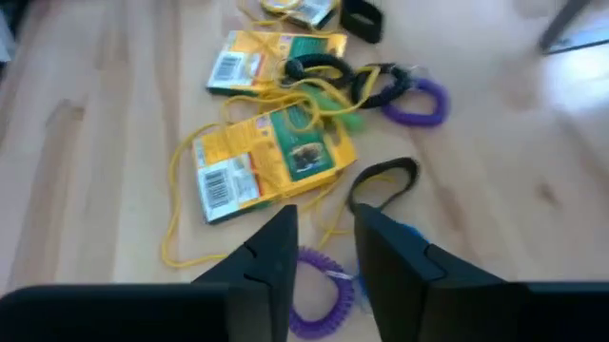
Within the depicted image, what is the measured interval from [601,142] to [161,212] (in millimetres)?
328

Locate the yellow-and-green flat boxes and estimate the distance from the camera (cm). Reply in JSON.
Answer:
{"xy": [266, 163], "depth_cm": 22.6}

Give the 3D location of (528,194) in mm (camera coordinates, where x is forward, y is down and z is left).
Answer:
(211, 18, -156)

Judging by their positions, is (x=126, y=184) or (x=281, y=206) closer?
(x=281, y=206)

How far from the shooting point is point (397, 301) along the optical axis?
73mm

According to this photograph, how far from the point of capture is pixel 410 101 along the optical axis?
0.253 m

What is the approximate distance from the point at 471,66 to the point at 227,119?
0.214 meters

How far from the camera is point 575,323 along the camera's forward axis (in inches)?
1.38

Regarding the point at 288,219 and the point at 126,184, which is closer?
the point at 288,219

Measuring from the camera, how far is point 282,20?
0.309m

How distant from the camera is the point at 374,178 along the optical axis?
22.6cm

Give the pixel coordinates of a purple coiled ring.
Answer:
(322, 291)

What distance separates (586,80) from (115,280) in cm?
39.0

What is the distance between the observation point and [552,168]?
0.217m

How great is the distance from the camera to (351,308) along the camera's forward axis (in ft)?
0.610

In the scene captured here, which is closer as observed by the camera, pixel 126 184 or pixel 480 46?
pixel 126 184

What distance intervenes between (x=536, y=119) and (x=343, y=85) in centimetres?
15.0

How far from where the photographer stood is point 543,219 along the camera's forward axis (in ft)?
0.663

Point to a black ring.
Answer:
[383, 182]

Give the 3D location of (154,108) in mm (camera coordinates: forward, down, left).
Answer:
(277, -54, 133)
